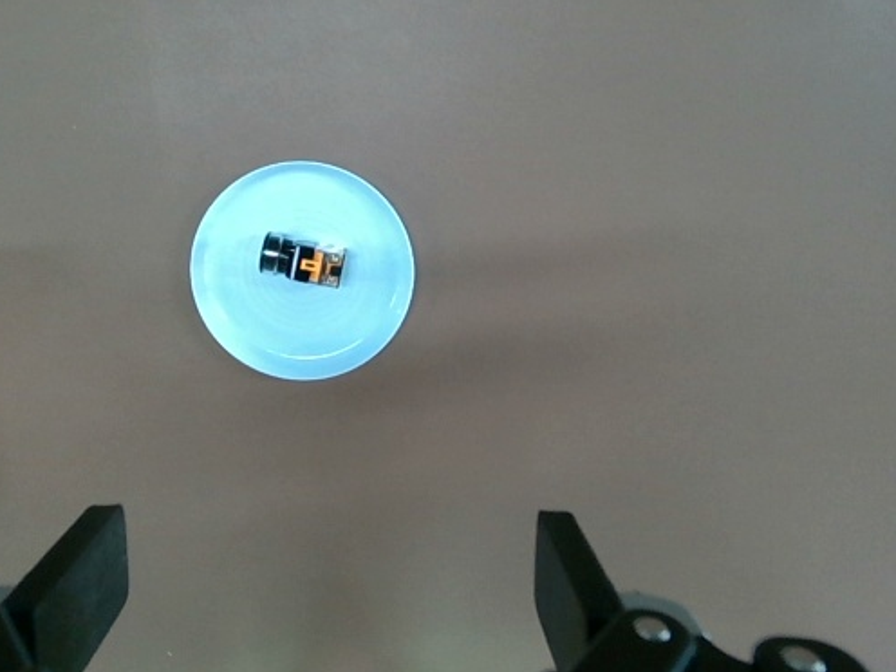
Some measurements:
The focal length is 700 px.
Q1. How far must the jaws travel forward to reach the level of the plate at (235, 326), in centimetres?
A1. 43.2 centimetres

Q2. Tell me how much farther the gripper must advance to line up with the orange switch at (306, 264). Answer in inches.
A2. 15.9 inches

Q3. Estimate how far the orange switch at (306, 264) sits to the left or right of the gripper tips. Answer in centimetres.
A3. 4.8 centimetres to the left

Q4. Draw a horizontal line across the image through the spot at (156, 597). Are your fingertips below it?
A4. no

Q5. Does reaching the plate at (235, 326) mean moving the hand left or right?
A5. left

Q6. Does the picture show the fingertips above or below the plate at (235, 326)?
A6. below

